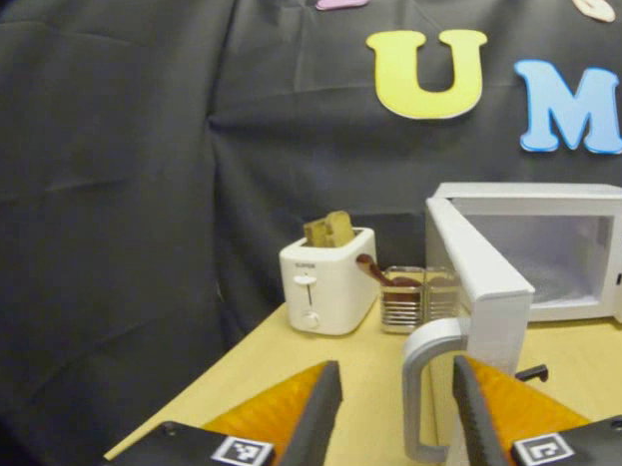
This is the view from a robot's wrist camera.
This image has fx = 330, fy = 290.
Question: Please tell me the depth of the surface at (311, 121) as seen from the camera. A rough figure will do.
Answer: 86 centimeters.

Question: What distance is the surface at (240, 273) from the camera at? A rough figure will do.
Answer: 104 centimeters.

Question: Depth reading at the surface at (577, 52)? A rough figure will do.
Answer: 56 centimeters.

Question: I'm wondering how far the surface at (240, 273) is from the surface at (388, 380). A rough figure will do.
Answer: 72 centimeters.

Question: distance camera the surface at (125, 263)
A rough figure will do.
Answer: 67 centimeters.

